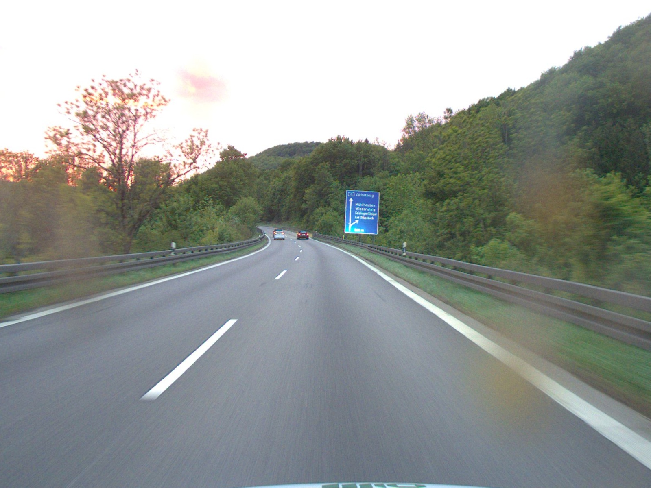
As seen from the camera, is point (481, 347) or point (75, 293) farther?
point (75, 293)

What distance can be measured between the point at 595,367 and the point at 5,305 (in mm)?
11052

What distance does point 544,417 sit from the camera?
575 centimetres

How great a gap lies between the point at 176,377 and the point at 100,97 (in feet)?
149

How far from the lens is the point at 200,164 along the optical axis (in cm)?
5057

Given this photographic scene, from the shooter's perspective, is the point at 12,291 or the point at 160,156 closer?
the point at 12,291

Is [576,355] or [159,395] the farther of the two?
[576,355]

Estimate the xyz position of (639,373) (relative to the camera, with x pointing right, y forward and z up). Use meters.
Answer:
(3.04, 6.31, -1.20)

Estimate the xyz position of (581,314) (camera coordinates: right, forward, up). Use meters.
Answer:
(3.67, 9.36, -0.96)

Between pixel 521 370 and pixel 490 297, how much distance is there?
6.12m

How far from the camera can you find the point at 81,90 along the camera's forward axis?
46.2 meters

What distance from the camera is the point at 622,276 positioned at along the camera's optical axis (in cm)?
1981

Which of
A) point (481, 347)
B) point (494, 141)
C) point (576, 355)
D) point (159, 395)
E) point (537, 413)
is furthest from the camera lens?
point (494, 141)

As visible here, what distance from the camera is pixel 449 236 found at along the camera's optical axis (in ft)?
146

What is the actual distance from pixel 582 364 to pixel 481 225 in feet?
108

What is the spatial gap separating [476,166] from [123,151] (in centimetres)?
2429

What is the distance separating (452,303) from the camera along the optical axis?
15.5 metres

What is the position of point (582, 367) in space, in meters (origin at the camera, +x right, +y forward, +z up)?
(3.03, 7.66, -1.38)

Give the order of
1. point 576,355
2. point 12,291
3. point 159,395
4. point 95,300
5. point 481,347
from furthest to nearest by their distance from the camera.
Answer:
point 95,300 > point 12,291 > point 481,347 > point 576,355 > point 159,395

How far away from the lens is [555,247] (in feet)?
117

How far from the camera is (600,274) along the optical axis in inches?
812

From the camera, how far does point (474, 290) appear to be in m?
16.5

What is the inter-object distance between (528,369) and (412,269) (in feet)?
59.9
